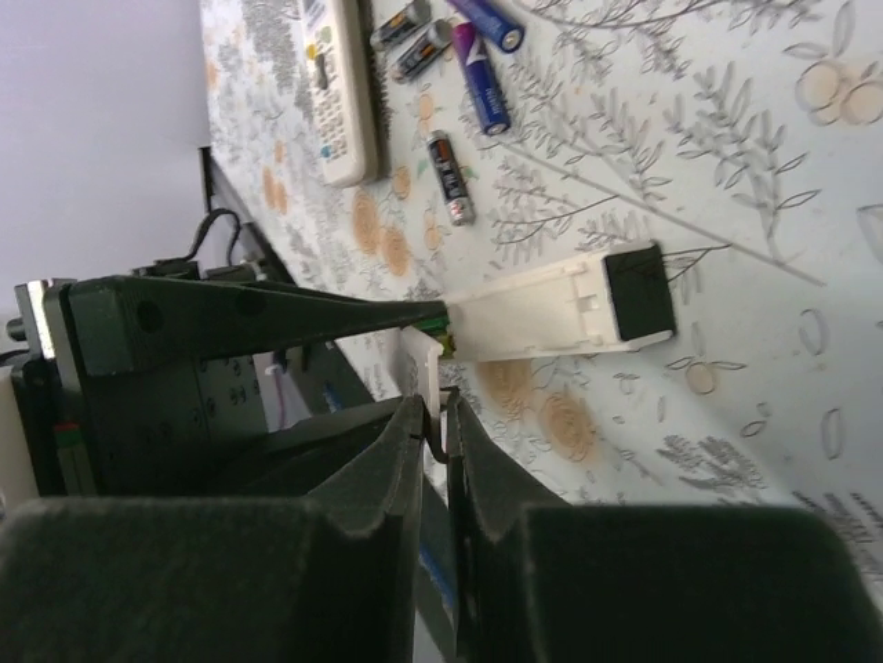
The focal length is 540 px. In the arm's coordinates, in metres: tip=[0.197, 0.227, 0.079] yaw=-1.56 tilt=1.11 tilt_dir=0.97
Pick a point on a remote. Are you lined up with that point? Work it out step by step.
Remote: at (329, 21)
Spot straight below the gripper: (611, 360)
Gap right in the picture ≈ -0.175 m
Gap up in the picture ≈ 0.129 m
Picture right, in the arm's axes = (cos(yaw), sin(yaw)) = (cos(-1.56), sin(-1.56)) = (0.011, -1.000)
Picture up, in the arm's axes = (-sin(yaw), cos(yaw)) = (1.000, 0.011)
Move = gap right × picture right + gap up × picture up = -0.175 × (0.011, -1.000) + 0.129 × (1.000, 0.011) = (0.127, 0.176) m
New position = tip + move = (0.197, 0.227) + (0.127, 0.176) = (0.324, 0.403) m
Length of the move = √(0.127² + 0.176²) = 0.217 m
Lined up (within 0.02 m)? 0.217 ≥ 0.02, so no
